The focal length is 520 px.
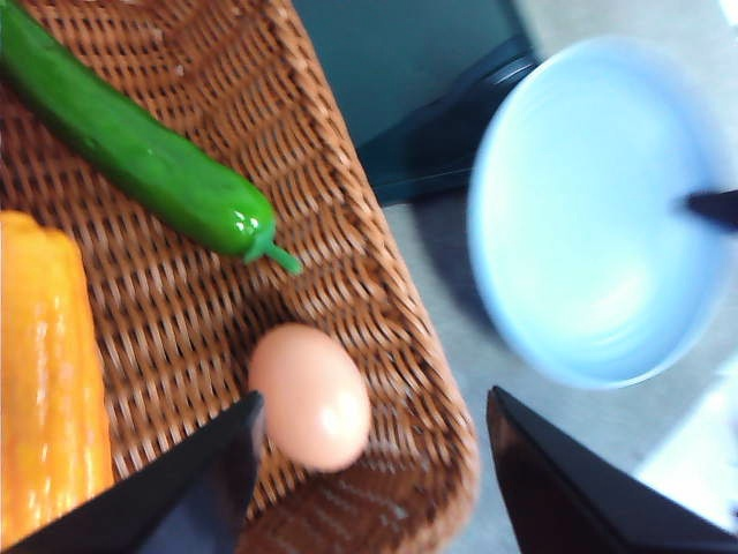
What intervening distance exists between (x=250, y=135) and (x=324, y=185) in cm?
4.4

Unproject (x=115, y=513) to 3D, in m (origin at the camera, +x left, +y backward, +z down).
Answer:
(0.038, -0.075, 0.034)

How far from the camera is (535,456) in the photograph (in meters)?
0.095

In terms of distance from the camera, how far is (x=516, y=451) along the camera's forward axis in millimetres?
105

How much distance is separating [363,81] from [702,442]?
0.384 metres

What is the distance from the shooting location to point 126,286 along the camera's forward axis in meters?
0.211

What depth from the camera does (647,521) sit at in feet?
0.240

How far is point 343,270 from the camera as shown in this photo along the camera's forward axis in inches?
8.93

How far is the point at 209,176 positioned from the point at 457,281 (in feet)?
0.556

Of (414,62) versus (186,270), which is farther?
(414,62)

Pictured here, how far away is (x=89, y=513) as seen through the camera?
7.5cm

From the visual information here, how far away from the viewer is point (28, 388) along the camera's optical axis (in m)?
0.145

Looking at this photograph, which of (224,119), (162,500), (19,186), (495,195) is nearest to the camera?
(162,500)

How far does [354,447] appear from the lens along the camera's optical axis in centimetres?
20.7

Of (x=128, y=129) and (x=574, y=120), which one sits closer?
(x=128, y=129)

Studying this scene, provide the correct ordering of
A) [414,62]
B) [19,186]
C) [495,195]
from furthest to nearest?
[414,62] → [495,195] → [19,186]

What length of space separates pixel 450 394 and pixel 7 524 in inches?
5.98

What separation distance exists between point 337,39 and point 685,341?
29.1 cm

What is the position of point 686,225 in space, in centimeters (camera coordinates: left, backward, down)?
(-20.6, -35.9, -3.5)

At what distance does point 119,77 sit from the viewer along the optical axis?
0.761 ft

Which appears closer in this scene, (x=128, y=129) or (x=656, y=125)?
(x=128, y=129)

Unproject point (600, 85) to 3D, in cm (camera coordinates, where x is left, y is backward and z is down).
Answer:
(-13.6, -33.1, -11.9)

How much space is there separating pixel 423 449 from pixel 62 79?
20.1 centimetres
